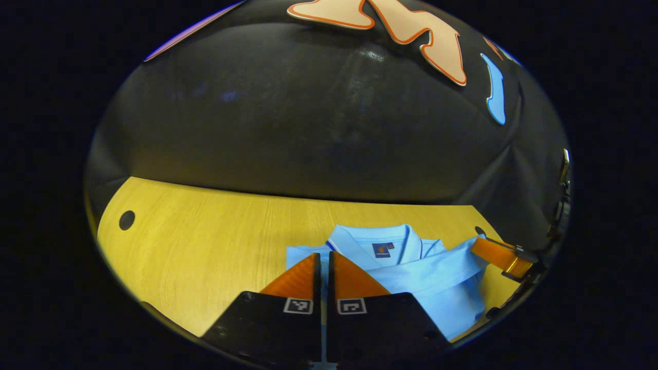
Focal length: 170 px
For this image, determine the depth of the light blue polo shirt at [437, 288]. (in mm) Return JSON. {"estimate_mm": 142}
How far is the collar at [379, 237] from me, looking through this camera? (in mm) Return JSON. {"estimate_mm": 238}
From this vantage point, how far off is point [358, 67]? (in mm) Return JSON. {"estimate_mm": 151}
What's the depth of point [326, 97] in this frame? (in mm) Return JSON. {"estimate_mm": 177}
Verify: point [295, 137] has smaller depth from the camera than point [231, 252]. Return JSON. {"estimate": false}
